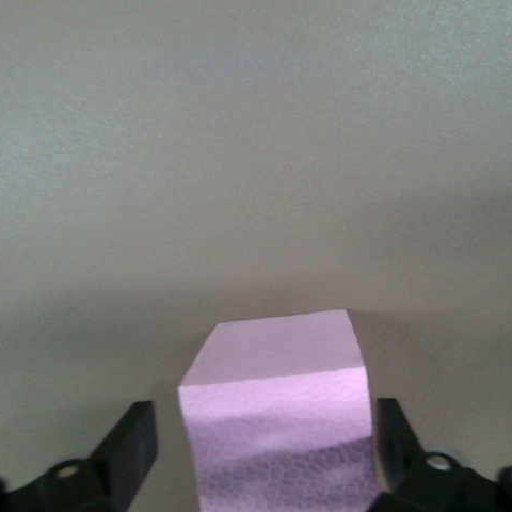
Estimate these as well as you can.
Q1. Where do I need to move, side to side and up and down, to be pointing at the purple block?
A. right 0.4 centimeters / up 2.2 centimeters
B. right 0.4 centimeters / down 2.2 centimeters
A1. A

